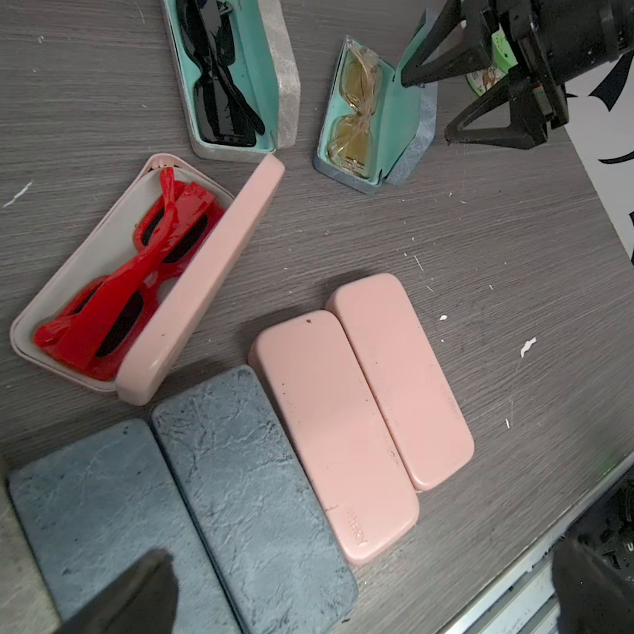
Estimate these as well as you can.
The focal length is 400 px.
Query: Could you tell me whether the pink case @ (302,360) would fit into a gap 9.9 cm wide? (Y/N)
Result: Y
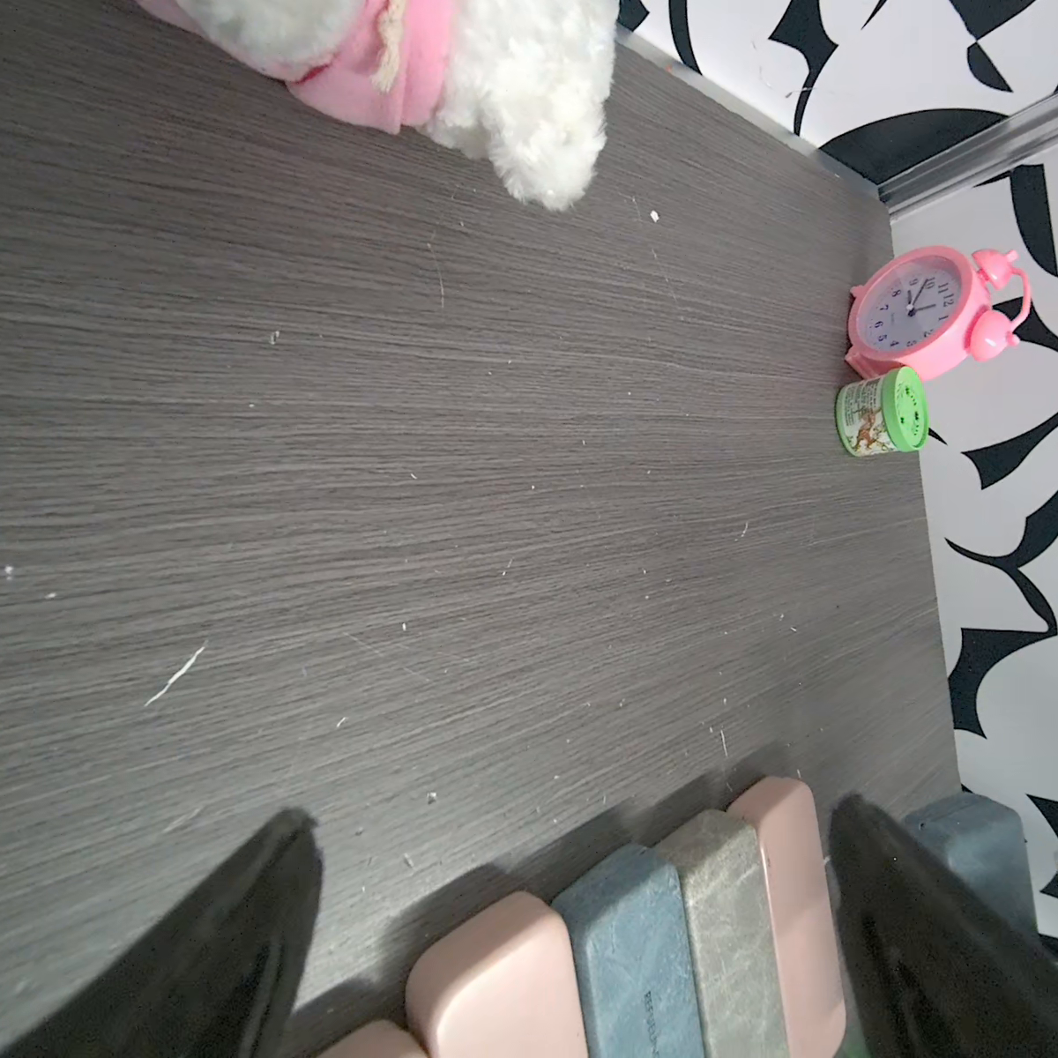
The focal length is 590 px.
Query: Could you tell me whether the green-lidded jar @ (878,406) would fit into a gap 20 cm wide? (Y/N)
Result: Y
